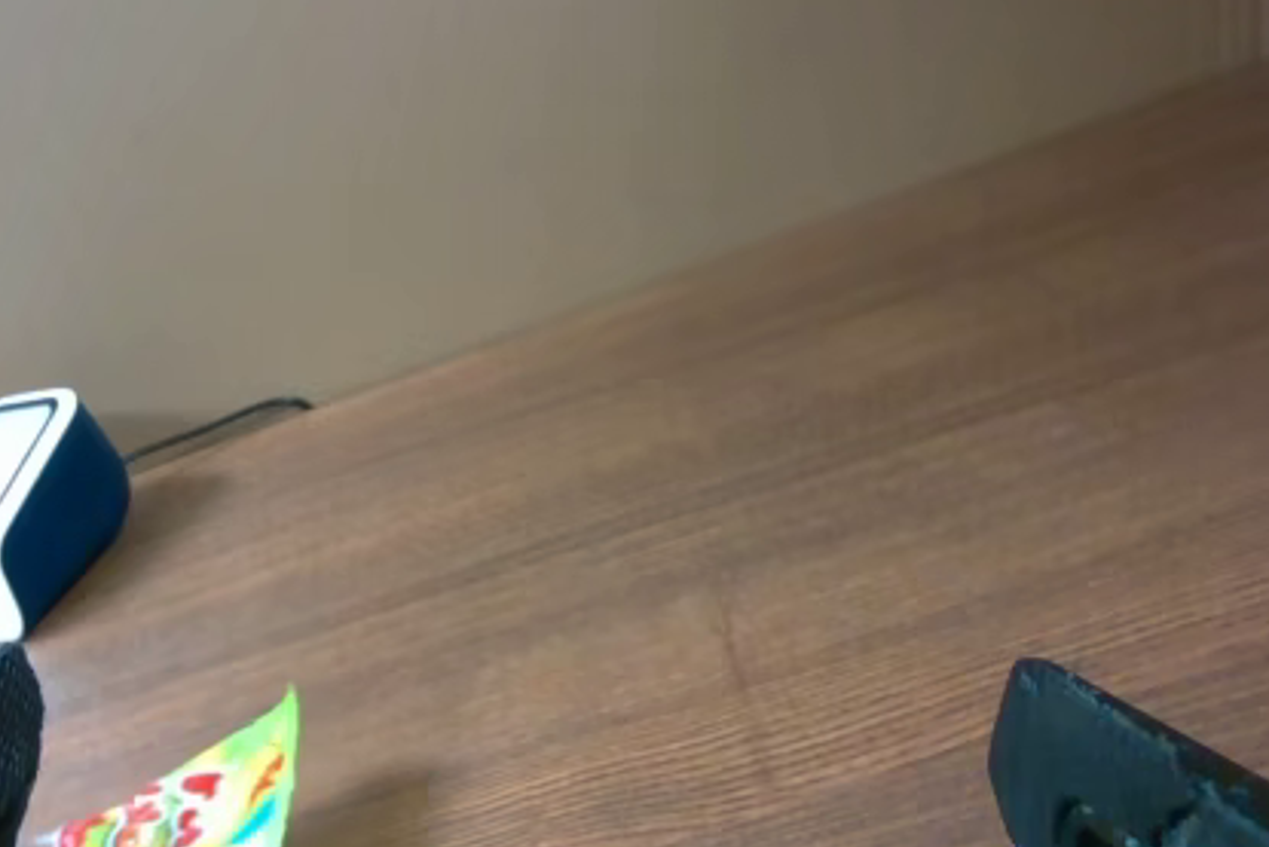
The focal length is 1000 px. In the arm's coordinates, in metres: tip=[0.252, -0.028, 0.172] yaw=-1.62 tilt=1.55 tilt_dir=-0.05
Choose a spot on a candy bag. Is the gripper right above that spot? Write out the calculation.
Candy bag: at (191, 842)
Going straight down, the gripper lands: below the picture
Gap right in the picture ≈ -0.162 m
Gap up in the picture ≈ 0.137 m
Picture right, in the arm's axes = (cos(yaw), sin(yaw)) = (cos(-1.62), sin(-1.62)) = (-0.049, -0.999)
Picture up, in the arm's axes = (-sin(yaw), cos(yaw)) = (0.999, -0.049)
Move = gap right × picture right + gap up × picture up = -0.162 × (-0.049, -0.999) + 0.137 × (0.999, -0.049) = (0.145, 0.155) m
New position = tip + move = (0.252, -0.028) + (0.145, 0.155) = (0.397, 0.127) m
Distance to move = √(0.145² + 0.155²) = 0.212 m
Lined up (within 0.02 m)? 0.212 ≥ 0.02, so no
